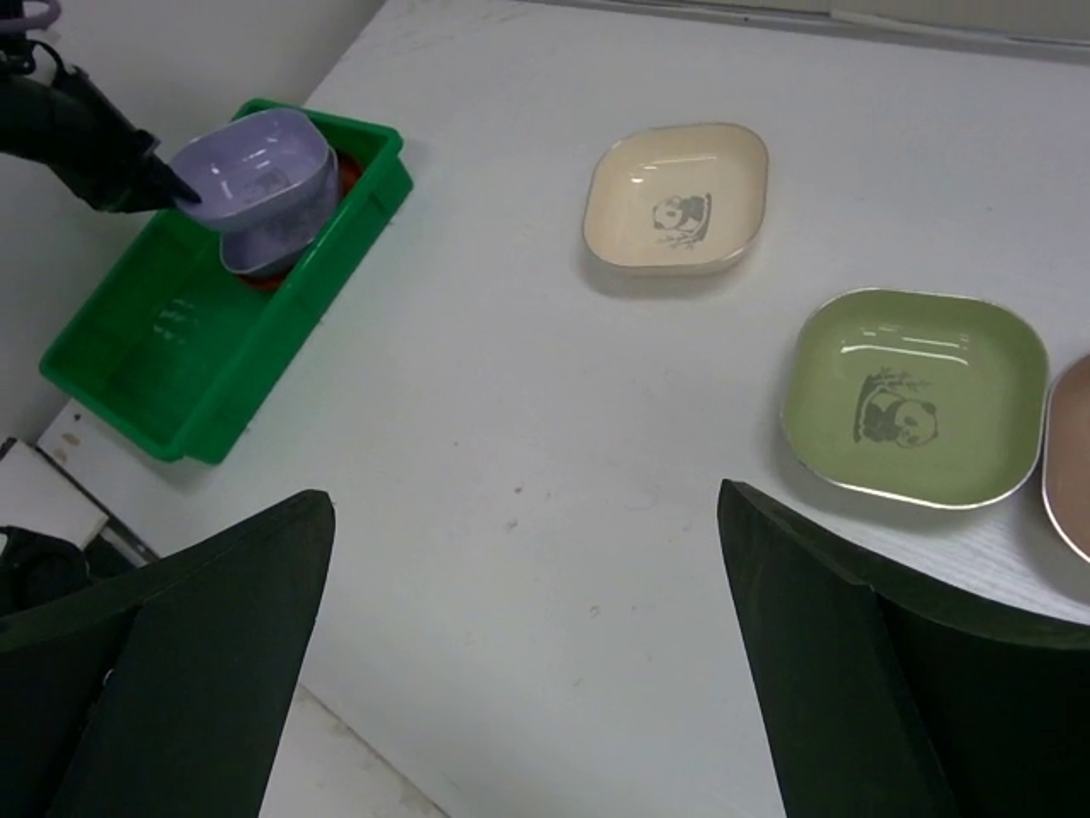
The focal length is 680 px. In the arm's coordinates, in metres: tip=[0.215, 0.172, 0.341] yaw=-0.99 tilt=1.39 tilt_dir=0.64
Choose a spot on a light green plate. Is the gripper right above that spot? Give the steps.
Light green plate: pixel (915, 396)
Going straight down, the gripper lands at: (700, 679)
Offset right in the image: about 0.160 m
Offset up in the image: about 0.163 m
Image right, in the arm's axes = (cos(yaw), sin(yaw)) = (cos(-0.99), sin(-0.99)) = (0.549, -0.836)
Image up, in the arm's axes = (-sin(yaw), cos(yaw)) = (0.836, 0.549)
Move = offset right * image right + offset up * image up = 0.160 * (0.549, -0.836) + 0.163 * (0.836, 0.549) = (0.224, -0.044) m
Target = tip + move = (0.215, 0.172) + (0.224, -0.044) = (0.439, 0.128) m
Distance to move = sqrt(0.224^2 + (-0.044)^2) = 0.228 m
Lined up (within 0.02 m)? 0.228 >= 0.02, so no
